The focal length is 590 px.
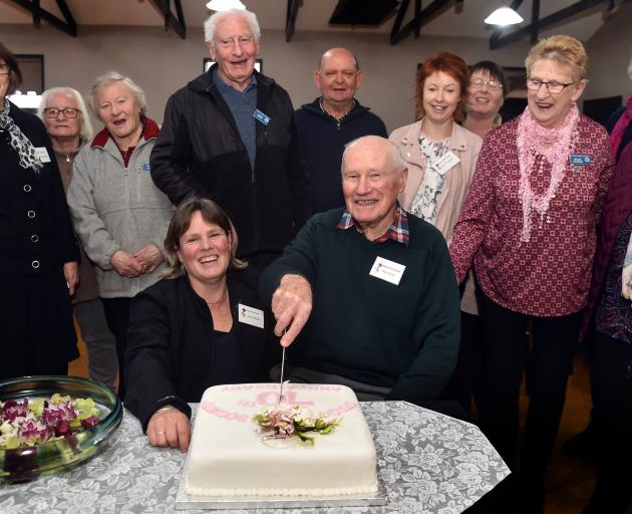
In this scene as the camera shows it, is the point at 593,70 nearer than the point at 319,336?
No

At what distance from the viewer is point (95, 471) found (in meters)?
1.09

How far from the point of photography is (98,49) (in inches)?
391

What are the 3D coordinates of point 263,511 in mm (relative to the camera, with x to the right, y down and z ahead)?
(-87, 420, 980)

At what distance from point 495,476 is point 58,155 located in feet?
8.45

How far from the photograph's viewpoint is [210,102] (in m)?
2.47

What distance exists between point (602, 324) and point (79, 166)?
2202 millimetres

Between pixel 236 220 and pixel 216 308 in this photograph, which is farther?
pixel 236 220

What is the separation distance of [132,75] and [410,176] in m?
8.78

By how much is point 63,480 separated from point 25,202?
1.52 m

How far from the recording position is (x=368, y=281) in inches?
70.1

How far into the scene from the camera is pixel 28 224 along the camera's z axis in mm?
2285

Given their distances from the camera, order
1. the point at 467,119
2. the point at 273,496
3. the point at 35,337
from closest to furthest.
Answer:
the point at 273,496 < the point at 35,337 < the point at 467,119

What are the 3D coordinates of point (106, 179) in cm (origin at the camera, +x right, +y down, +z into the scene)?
(-92, -34, 260)

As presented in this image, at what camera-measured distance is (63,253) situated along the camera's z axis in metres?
2.47

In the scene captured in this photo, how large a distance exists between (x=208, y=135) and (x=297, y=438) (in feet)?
5.44

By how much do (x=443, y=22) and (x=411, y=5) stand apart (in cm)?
68

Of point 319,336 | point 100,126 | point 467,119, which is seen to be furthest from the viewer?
point 100,126

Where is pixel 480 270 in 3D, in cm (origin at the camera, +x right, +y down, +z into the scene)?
(63, 5, 229)

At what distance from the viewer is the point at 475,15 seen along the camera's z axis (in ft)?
32.1

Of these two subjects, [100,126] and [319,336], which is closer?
[319,336]

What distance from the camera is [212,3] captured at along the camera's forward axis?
6520 millimetres

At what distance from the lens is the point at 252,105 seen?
8.30 feet
